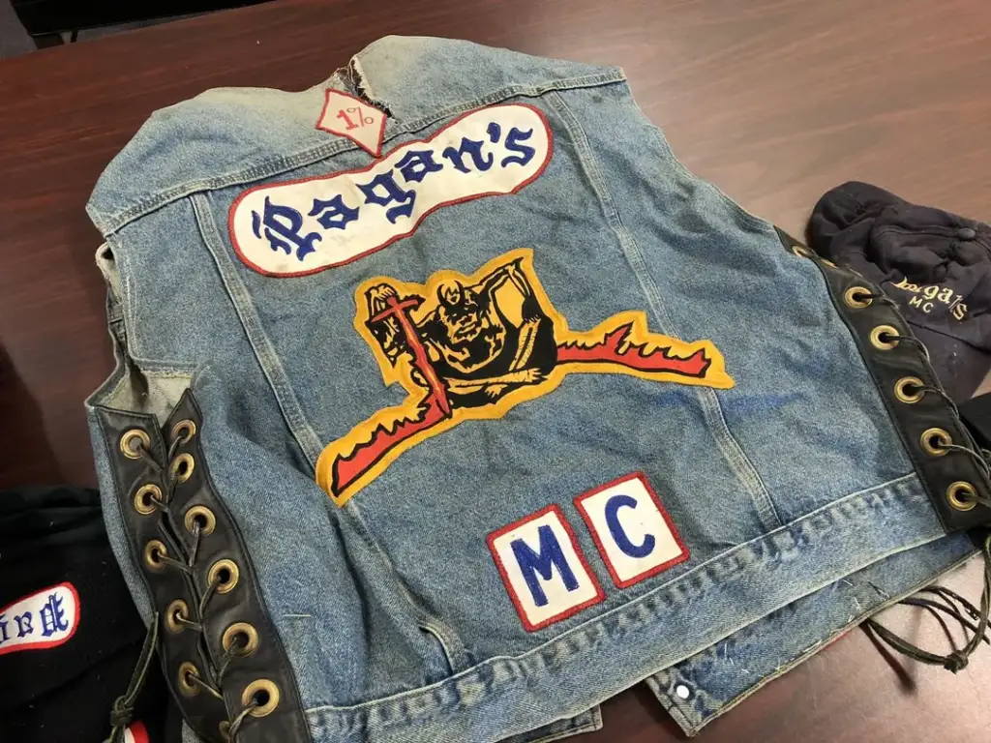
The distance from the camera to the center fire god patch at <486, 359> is 86.7 centimetres.
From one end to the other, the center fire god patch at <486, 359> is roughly 32.0 centimetres.
